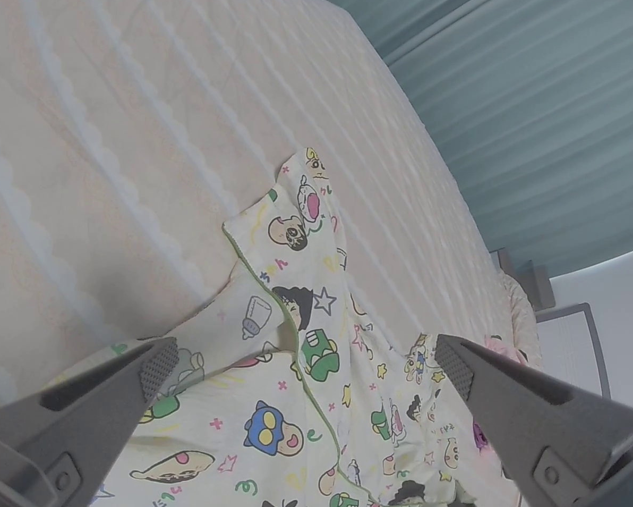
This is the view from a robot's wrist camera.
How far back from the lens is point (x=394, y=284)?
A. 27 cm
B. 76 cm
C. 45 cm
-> C
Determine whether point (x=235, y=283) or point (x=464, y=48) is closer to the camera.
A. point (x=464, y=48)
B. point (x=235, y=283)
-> B
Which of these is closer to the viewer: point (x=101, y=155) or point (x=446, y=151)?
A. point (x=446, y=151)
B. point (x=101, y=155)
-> B
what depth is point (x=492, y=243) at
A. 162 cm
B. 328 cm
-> A
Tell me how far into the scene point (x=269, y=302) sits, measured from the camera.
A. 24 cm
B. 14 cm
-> A
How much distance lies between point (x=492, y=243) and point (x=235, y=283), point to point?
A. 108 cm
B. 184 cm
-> B
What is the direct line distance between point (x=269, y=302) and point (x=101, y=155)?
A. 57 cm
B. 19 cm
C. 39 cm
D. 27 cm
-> B
